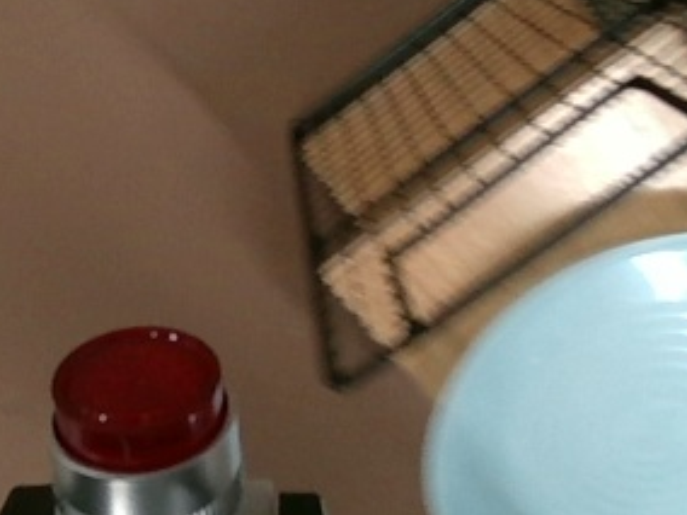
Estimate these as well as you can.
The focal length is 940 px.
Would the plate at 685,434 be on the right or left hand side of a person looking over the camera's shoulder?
Right.
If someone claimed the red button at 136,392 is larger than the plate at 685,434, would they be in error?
Yes.
